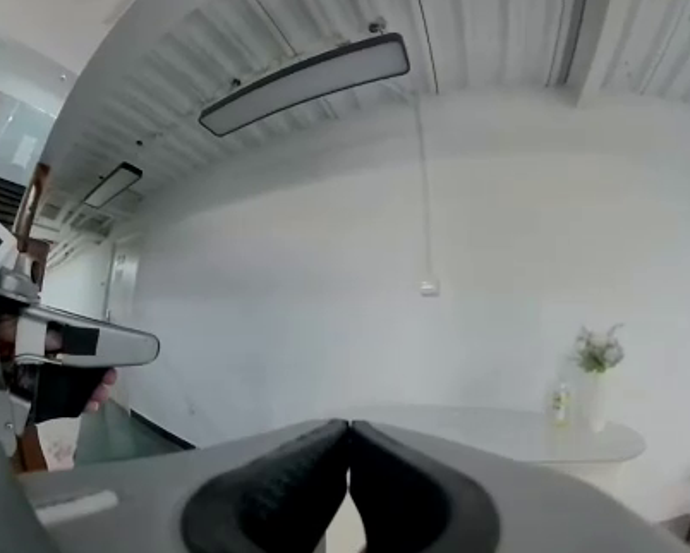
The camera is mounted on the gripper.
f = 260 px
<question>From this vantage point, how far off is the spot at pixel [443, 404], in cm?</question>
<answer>109.7 centimetres</answer>
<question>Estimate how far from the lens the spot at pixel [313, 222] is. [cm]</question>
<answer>161.0 centimetres</answer>
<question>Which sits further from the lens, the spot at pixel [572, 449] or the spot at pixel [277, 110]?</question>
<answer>The spot at pixel [277, 110]</answer>
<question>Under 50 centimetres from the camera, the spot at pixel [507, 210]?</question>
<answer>No</answer>
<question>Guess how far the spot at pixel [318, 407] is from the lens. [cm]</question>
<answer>134.2 centimetres</answer>
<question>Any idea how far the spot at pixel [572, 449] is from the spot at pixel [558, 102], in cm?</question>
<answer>180.1 centimetres</answer>
